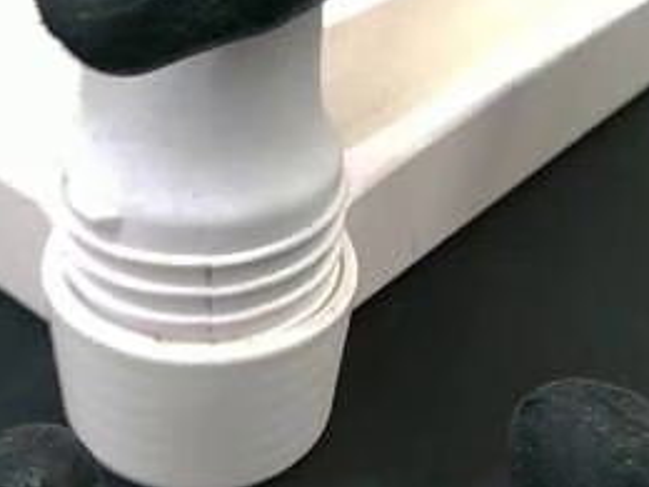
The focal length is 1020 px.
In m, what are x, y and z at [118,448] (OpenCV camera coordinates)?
(-0.038, 0.038, 0.182)

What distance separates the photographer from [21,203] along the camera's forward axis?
0.662ft

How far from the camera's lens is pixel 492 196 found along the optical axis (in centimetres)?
26.1

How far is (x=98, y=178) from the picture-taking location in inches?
6.08

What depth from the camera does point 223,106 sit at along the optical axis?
0.143 meters

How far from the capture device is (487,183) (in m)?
0.255

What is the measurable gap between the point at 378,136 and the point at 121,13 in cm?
11.7

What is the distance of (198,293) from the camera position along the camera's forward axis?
160 millimetres

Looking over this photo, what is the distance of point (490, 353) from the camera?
0.231 m

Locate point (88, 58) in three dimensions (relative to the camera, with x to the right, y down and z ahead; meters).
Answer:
(-0.024, -0.018, 0.103)

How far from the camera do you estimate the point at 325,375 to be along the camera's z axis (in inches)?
7.19

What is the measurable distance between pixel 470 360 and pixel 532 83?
6.6cm

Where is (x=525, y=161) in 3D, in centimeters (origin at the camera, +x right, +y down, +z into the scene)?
(5.1, -2.0, 26.7)

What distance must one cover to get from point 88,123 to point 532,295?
0.432ft

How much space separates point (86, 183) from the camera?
156 mm
